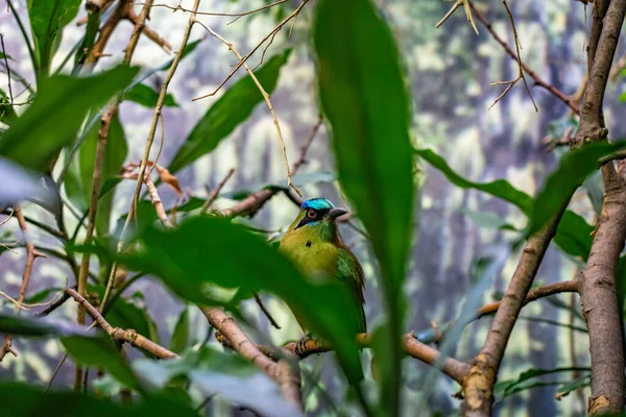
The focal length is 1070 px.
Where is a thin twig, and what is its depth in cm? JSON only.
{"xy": [265, 98], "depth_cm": 150.5}
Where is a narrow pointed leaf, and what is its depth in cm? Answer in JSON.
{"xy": [243, 275], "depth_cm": 96.7}
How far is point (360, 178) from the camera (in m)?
0.956
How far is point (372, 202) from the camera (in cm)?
96.0
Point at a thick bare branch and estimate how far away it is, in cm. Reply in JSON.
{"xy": [121, 333], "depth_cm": 131.7}
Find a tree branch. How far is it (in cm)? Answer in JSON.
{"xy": [409, 349], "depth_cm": 114.8}
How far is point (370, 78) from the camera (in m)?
0.946
